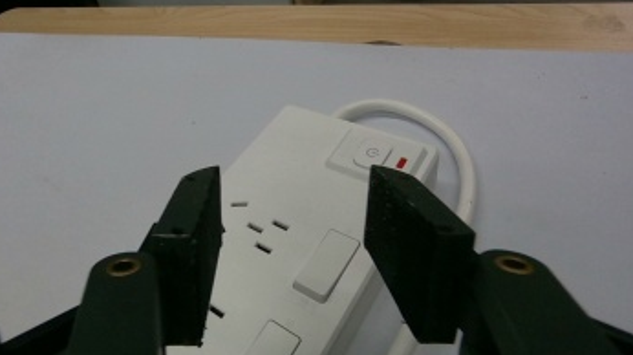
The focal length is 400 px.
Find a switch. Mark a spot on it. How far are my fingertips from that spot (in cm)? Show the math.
Where the fingertips would meet: pixel (292, 202), depth ≈ 11.2 cm
Switch: pixel (319, 275), depth ≈ 14.8 cm
Ahead = object depth − fingertip depth = 14.8 − 11.2 = 3.6 cm
Right of the fingertips ≈ 1.3 cm
Down from the fingertips ≈ 3.0 cm
Straight-line distance = √(ahead² + right² + down²) = √(3.6² + 1.3² + 3.0²) = 4.9 cm
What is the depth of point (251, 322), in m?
0.14
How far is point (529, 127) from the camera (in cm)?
20.7
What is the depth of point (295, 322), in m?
0.14
